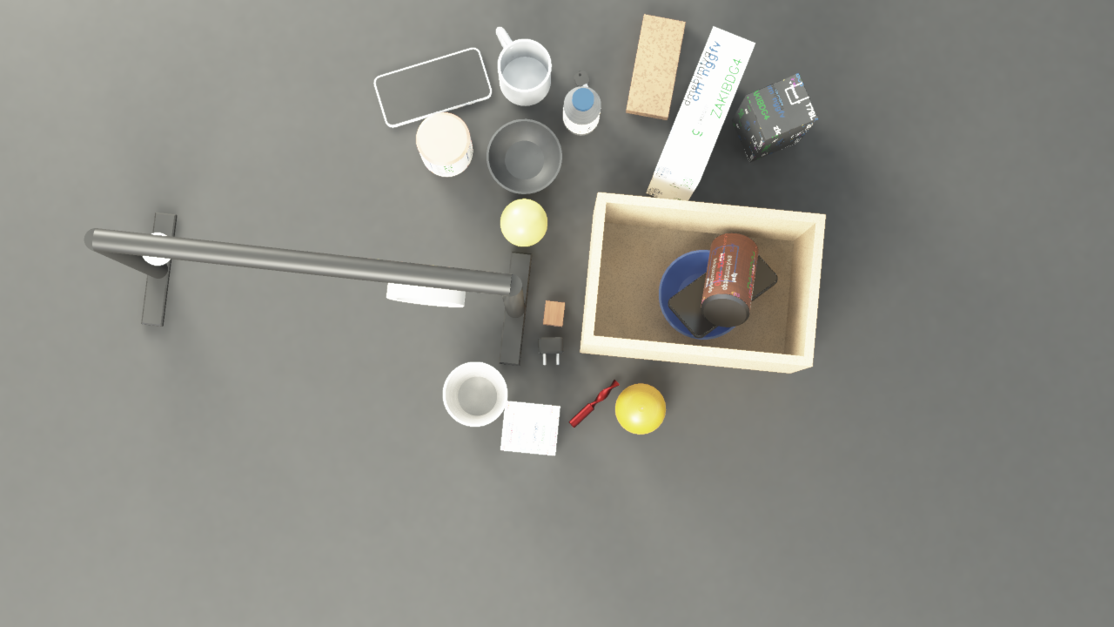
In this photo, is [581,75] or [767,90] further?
[581,75]

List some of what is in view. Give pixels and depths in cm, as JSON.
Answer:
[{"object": "box", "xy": [655, 67], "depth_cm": 266.8}]

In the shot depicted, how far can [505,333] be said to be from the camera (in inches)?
104.30

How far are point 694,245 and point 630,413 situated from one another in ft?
0.87

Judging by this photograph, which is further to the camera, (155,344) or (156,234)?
(155,344)

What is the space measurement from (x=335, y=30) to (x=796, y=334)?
792 millimetres

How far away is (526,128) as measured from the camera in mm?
2664

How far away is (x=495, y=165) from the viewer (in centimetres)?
266.1

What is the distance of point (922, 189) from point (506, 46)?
630mm

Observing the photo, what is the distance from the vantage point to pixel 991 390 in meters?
2.66

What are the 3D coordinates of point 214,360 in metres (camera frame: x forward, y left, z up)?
(2.655, 0.486, -0.066)

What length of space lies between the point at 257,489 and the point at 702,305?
2.244ft

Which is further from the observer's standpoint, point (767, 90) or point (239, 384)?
point (239, 384)

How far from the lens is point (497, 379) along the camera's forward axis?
259.1 centimetres

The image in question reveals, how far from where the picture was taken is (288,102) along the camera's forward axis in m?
2.68

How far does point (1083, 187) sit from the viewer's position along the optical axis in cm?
268.2

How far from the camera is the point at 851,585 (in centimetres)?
263.9

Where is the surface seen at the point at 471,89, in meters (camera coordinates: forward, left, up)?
(2.678, 0.123, 0.321)
